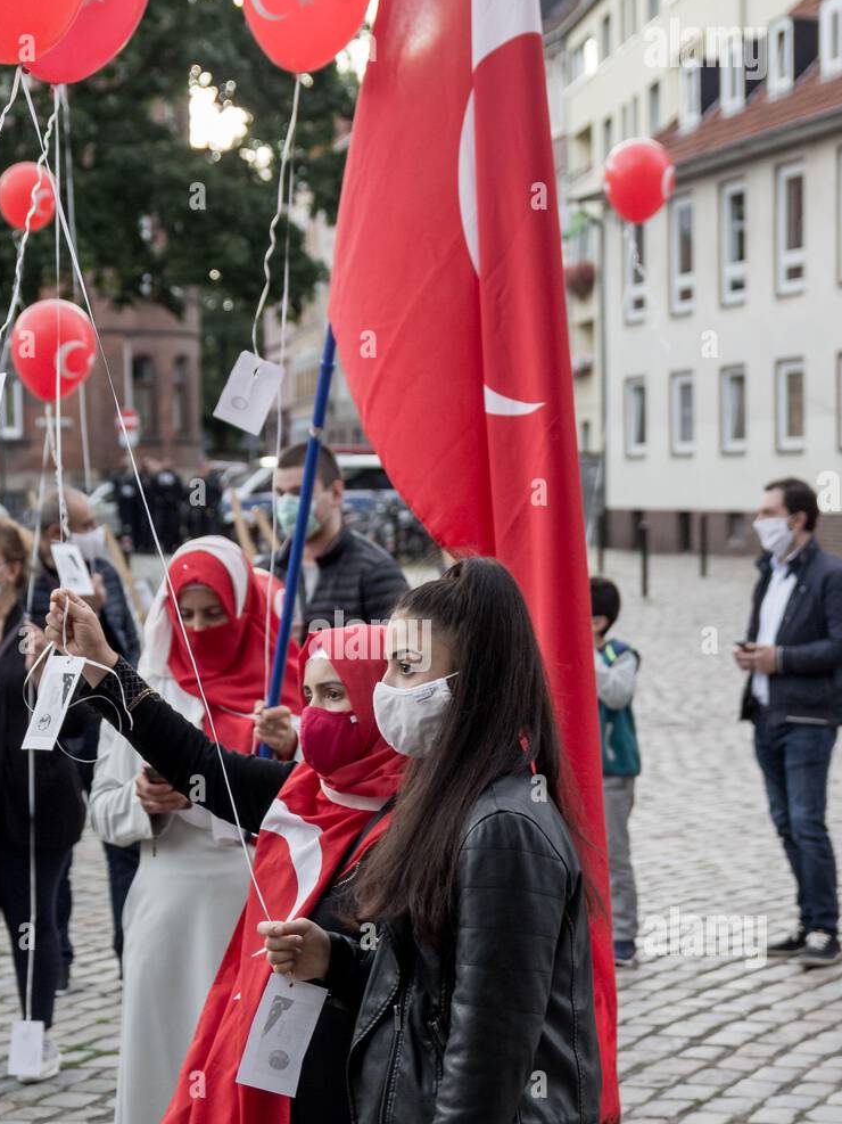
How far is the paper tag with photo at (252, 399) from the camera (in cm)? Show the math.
Edge pixels: (266, 359), (233, 427)
Actual size: about 18.1 cm
Size in pixels = sqrt((266 - 233)^2 + (427 - 359)^2) = 76 px
Focal length: about 1870 px
Distance = focal length * actual size / size in pixels = 1870 * 18.1 / 76 = 445.4 cm
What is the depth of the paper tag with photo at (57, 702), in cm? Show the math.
Edge pixels: (68, 654), (36, 750)
Actual size: about 18.6 cm
Size in pixels = sqrt((68 - 36)^2 + (750 - 654)^2) = 101 px
Distance = focal length * actual size / size in pixels = 1870 * 18.6 / 101 = 344.4 cm
